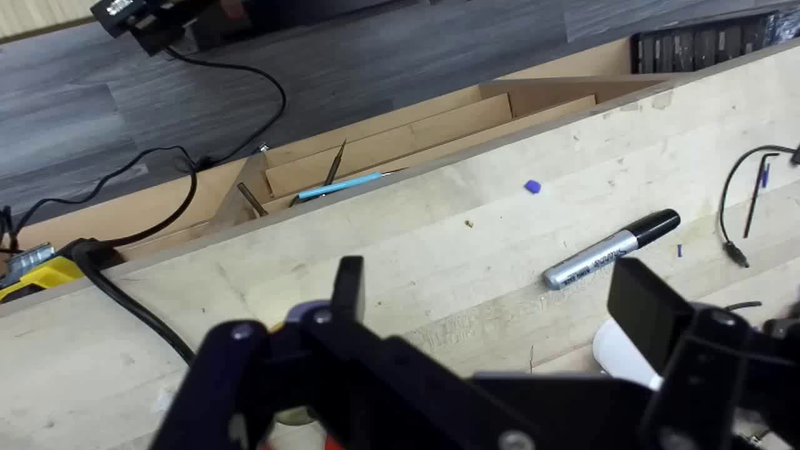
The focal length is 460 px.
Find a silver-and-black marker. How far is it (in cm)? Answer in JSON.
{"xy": [651, 227], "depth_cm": 42.8}
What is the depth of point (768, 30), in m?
0.863
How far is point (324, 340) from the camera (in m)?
0.105
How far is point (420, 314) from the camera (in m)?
0.419
